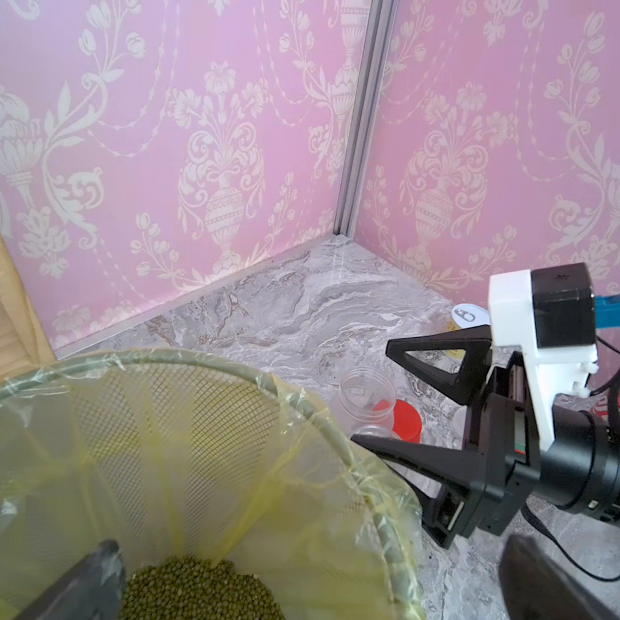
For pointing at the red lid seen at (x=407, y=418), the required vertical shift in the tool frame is down.
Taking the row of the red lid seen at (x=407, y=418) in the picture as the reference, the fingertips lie below it.
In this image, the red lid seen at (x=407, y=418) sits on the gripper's right.
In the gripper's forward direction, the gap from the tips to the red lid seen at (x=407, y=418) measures 35 cm.
